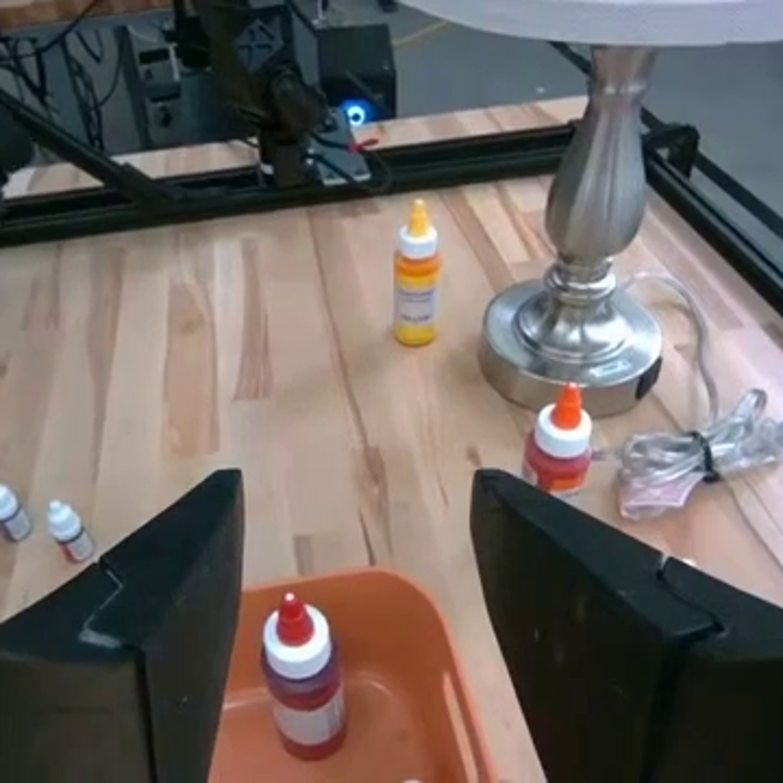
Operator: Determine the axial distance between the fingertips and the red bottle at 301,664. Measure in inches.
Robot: Looks like 5.2 inches.
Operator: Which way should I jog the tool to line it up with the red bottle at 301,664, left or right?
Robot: From what I can see, left.
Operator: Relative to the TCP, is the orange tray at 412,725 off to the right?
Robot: Yes
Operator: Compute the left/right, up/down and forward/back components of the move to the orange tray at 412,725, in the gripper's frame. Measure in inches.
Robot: Move 1.6 inches to the right, 8.8 inches down and 6.8 inches forward.
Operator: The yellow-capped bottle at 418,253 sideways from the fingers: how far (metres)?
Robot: It comes to 0.070 metres to the right.
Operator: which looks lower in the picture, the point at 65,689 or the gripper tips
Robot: The point at 65,689 is lower in the picture.
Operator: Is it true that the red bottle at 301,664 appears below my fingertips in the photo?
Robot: Yes.
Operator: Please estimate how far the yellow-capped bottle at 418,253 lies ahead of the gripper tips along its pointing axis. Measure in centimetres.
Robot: Looks like 41.8 centimetres.
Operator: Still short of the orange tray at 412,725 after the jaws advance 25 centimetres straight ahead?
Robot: No
